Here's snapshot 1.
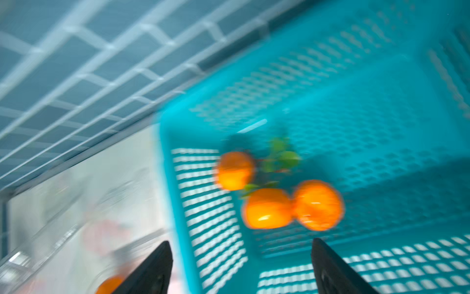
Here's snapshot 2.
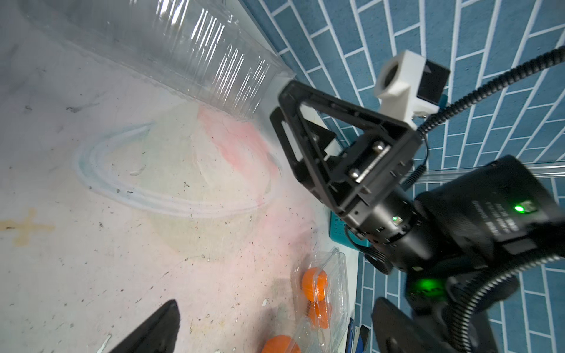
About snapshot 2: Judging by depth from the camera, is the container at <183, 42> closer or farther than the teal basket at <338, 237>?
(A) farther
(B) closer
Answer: (B)
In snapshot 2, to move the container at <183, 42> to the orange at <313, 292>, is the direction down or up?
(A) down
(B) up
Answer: (A)
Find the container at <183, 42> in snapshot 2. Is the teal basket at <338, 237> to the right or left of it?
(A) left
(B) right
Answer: (B)
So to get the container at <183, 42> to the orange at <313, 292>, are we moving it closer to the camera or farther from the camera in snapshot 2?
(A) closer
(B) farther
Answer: (B)
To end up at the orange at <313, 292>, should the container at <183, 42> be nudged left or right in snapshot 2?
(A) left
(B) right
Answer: (B)
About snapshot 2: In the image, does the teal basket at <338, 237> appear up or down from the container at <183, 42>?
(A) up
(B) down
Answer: (B)
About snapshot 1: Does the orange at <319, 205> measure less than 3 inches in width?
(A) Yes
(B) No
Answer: (A)
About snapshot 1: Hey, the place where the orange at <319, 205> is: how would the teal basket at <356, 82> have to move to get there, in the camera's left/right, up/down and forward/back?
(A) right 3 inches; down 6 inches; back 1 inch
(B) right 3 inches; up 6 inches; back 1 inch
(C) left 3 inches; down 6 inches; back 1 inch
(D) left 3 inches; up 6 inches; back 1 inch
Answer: (C)
